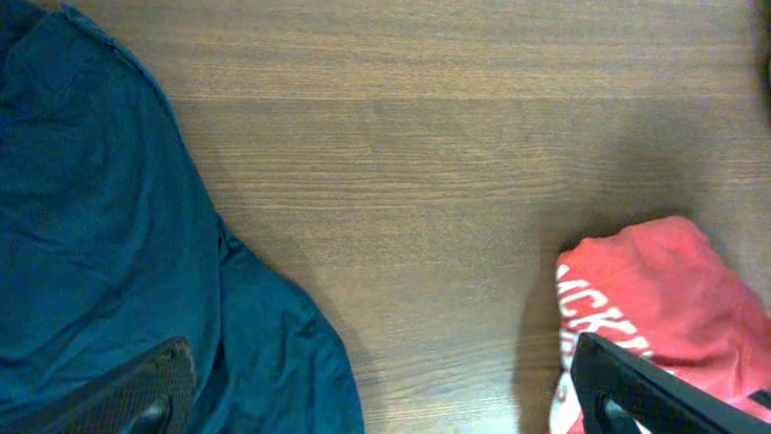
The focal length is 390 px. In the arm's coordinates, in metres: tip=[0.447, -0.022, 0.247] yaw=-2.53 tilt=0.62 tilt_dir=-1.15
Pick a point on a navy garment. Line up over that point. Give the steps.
Navy garment: at (129, 271)
Where the gripper would land: (345, 299)
Gap right in the image ≈ -0.170 m
Gap up in the image ≈ 0.020 m
Image right, in the arm's axes = (cos(yaw), sin(yaw)) = (cos(-2.53), sin(-2.53)) = (-0.819, -0.574)
Image up, in the arm's axes = (-sin(yaw), cos(yaw)) = (0.574, -0.819)
Move = gap right * image right + gap up * image up = -0.170 * (-0.819, -0.574) + 0.020 * (0.574, -0.819) = (0.151, 0.081) m
New position = tip + move = (0.447, -0.022) + (0.151, 0.081) = (0.598, 0.059) m
Distance to move = sqrt(0.151^2 + 0.081^2) = 0.171 m
Lined up to begin with (within 0.02 m)? 0.171 >= 0.02, so no
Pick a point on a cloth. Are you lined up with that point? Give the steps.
Cloth: at (652, 293)
Where the gripper would land: (345, 299)
Gap right in the image ≈ 0.258 m
Gap up in the image ≈ 0.009 m
Image right, in the arm's axes = (cos(yaw), sin(yaw)) = (cos(-2.53), sin(-2.53)) = (-0.819, -0.574)
Image up, in the arm's axes = (-sin(yaw), cos(yaw)) = (0.574, -0.819)
Move = gap right * image right + gap up * image up = 0.258 * (-0.819, -0.574) + 0.009 * (0.574, -0.819) = (-0.206, -0.155) m
New position = tip + move = (0.447, -0.022) + (-0.206, -0.155) = (0.241, -0.177) m
Distance to move = sqrt((-0.206)^2 + (-0.155)^2) = 0.258 m
Lined up (within 0.02 m)? 0.258 >= 0.02, so no
